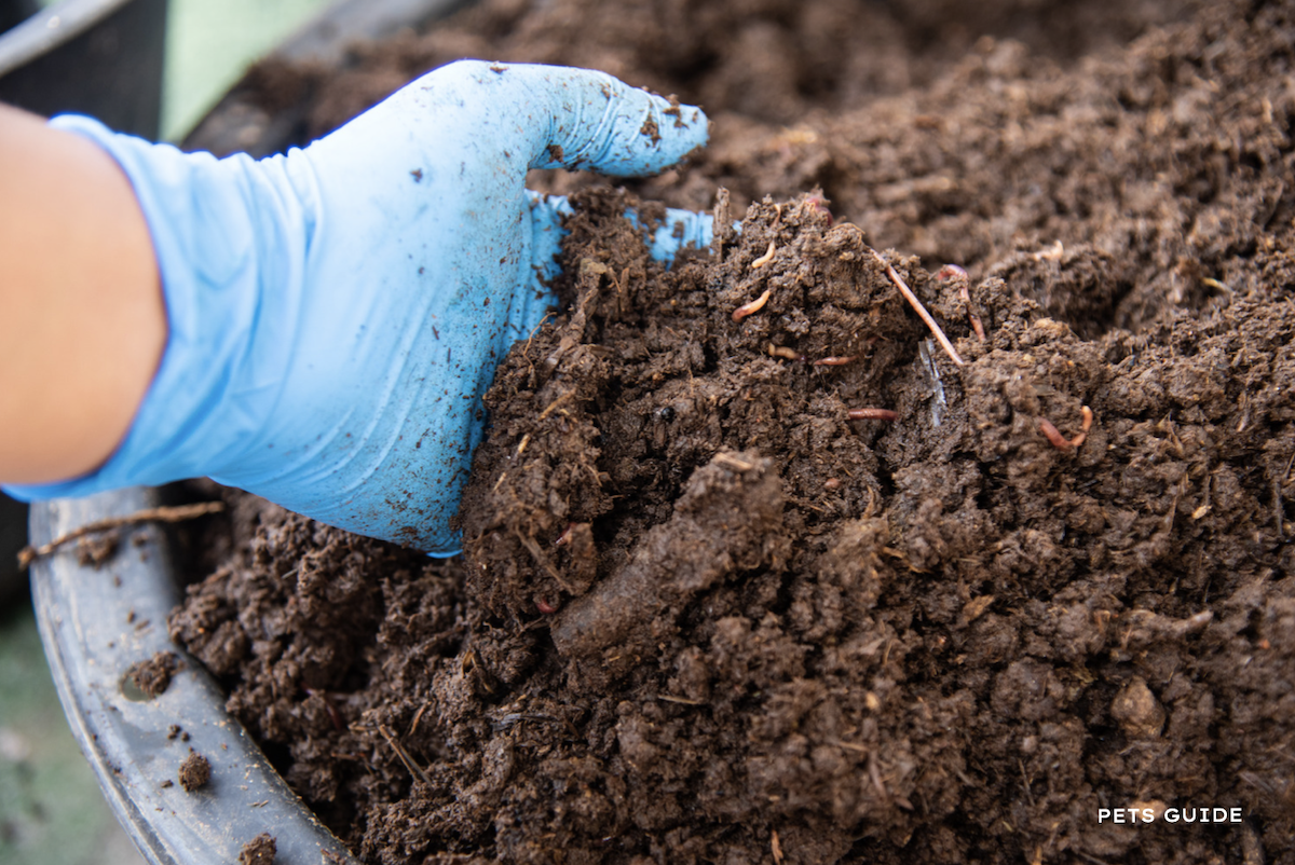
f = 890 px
Taking pixel (1253, 41) as the reference, pixel (582, 5) is farther away by 8.5 cm.
The depth of the thin root seen at (119, 522) is 25.4 cm.
In this image, the depth of pixel (660, 349) is roughly 22.0 cm.
Looking through the camera, pixel (422, 692) is about 21.8 cm away.
The distance separating the thin root seen at (119, 522) and pixel (1253, 41) is roughly 36.5 cm.
